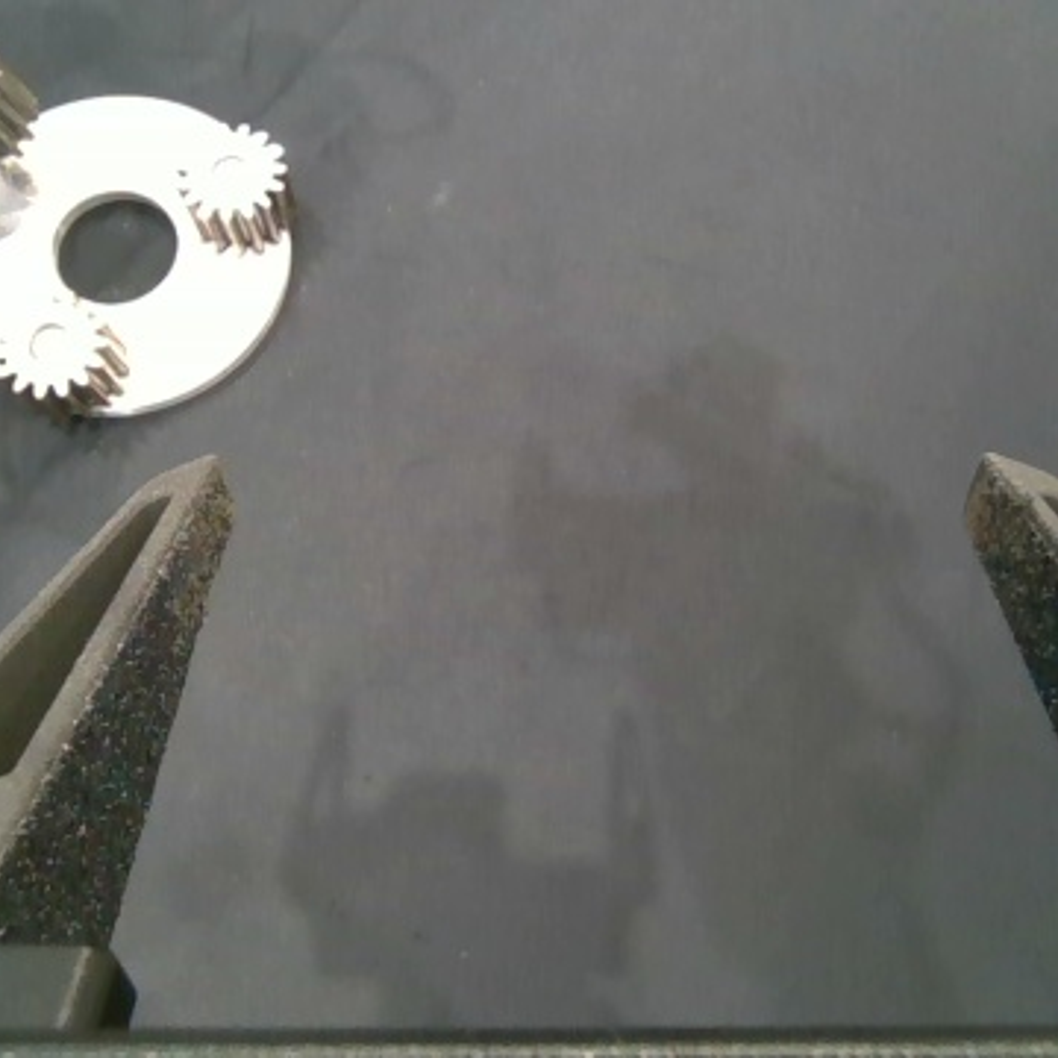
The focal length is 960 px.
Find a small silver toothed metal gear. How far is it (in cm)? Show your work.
Pixel: (63, 365)
Opposite edges: (27, 326), (103, 403)
Size in pixels = √((103 - 27)² + (403 - 326)²) = 108 px
Actual size ≈ 4.4 cm
Depth = focal length · actual size / size in pixels = 960 · 4.4 / 108 = 39.1 cm
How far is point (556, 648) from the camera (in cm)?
36.2
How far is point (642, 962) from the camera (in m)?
0.339
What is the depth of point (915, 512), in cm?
38.1
